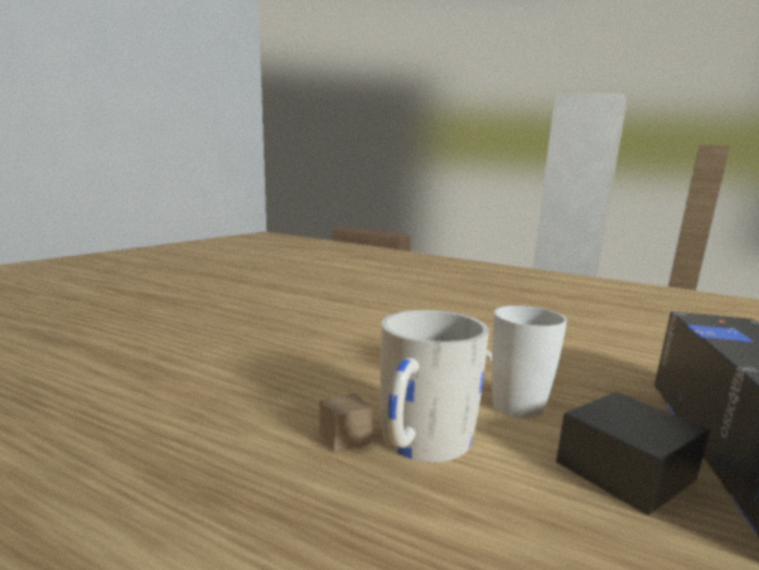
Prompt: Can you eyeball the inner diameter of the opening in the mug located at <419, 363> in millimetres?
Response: 68

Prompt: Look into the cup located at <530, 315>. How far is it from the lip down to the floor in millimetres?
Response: 79

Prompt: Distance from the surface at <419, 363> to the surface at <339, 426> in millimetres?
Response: 76

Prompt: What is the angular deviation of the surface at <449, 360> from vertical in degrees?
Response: 0

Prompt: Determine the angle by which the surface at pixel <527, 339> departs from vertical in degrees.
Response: 2

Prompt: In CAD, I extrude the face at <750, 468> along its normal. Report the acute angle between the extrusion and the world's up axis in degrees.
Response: 90

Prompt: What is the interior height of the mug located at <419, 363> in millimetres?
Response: 83

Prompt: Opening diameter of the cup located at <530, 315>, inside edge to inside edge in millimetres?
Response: 55

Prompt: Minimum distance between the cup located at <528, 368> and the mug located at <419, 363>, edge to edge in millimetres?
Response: 34

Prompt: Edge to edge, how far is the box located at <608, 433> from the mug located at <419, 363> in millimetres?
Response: 58

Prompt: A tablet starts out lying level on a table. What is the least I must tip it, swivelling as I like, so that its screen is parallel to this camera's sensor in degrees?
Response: 77

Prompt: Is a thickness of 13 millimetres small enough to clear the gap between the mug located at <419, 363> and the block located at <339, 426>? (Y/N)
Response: N

